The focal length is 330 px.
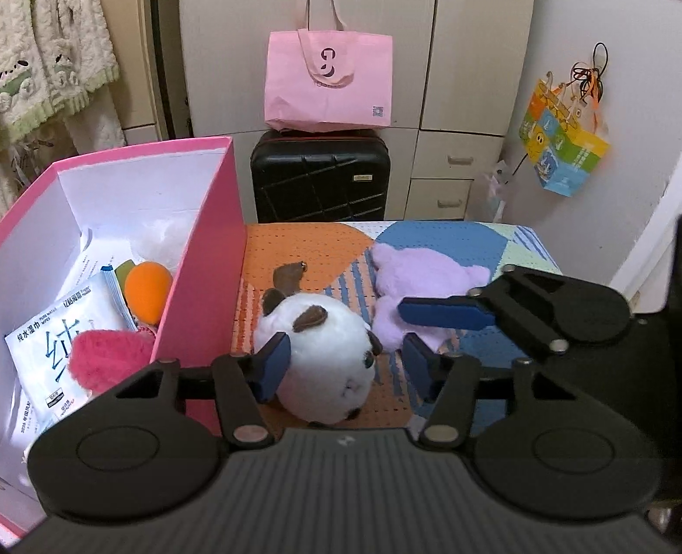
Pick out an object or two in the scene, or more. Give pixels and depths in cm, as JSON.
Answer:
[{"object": "pink cardboard box", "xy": [201, 265], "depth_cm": 16.7}, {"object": "black suitcase", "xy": [321, 177], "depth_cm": 77.1}, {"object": "lilac plush toy", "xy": [423, 274], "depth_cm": 24.5}, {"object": "colourful paper bag", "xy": [562, 139], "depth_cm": 58.3}, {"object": "pink tote bag", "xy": [328, 80], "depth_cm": 69.0}]

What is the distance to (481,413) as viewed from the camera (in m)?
0.202

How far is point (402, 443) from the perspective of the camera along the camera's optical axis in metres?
0.055

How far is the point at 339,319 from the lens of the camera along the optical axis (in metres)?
0.171

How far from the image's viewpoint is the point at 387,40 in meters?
0.653

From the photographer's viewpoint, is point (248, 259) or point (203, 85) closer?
point (248, 259)

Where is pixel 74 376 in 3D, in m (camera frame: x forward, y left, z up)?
(0.135, 0.155, -0.060)

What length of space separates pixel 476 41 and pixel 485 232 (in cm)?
79.2

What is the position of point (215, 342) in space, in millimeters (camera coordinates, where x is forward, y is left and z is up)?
(188, 77, -41)

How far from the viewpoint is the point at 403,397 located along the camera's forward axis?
213mm

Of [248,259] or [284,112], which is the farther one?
[284,112]

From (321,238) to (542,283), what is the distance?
0.219 metres

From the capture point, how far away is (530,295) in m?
0.149

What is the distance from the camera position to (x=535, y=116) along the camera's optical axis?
0.687 m

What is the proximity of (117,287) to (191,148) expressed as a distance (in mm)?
128

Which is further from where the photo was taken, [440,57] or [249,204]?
[249,204]

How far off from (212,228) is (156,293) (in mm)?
63

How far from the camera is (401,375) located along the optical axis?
0.225 metres
